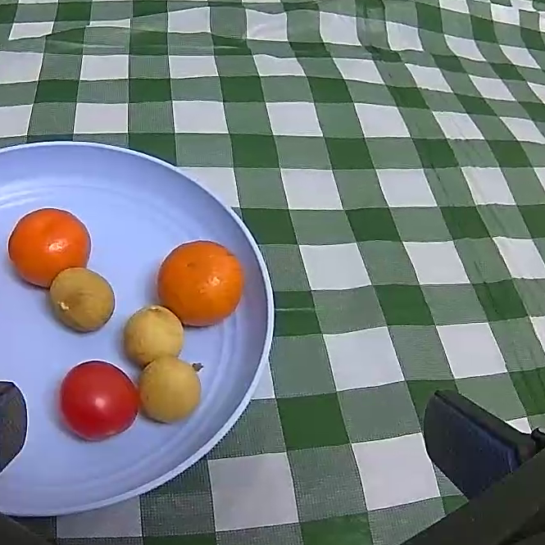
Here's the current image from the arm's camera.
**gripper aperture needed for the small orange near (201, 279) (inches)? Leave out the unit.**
1.5

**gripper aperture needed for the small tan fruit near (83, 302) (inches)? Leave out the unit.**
1.2

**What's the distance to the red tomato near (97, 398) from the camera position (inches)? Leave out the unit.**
9.0

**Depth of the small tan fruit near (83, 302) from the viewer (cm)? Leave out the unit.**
26.0

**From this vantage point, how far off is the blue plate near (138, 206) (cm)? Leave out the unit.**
32.0

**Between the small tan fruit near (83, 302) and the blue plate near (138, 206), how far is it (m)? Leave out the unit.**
0.077

